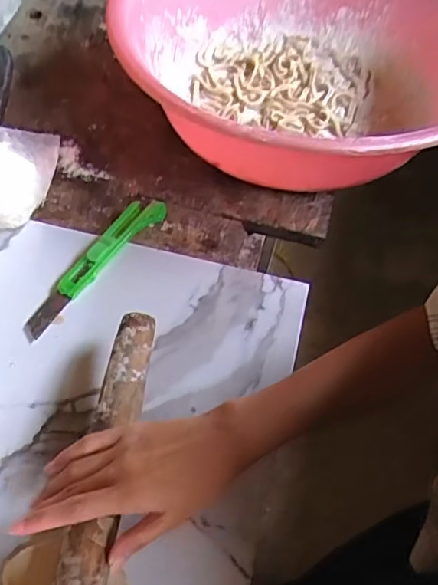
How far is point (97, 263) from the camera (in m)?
0.50
